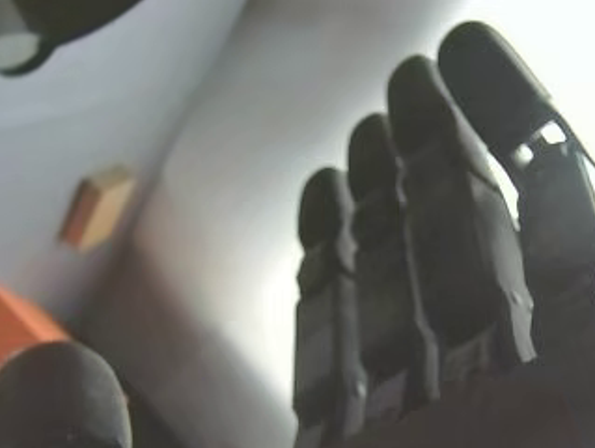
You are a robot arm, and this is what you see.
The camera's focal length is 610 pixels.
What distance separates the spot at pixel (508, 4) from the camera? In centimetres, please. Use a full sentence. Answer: The z-distance from the camera to the spot at pixel (508, 4) is 33.5 centimetres.
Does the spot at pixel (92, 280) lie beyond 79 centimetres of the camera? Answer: No
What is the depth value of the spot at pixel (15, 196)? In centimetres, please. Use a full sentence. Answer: The distance between the lens and the spot at pixel (15, 196) is 35.9 centimetres.
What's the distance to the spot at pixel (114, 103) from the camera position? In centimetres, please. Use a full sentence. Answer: The spot at pixel (114, 103) has a depth from the camera of 36.7 centimetres.
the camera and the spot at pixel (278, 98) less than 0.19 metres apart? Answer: No
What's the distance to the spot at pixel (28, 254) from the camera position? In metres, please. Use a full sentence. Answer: The z-distance from the camera to the spot at pixel (28, 254) is 0.418 metres.
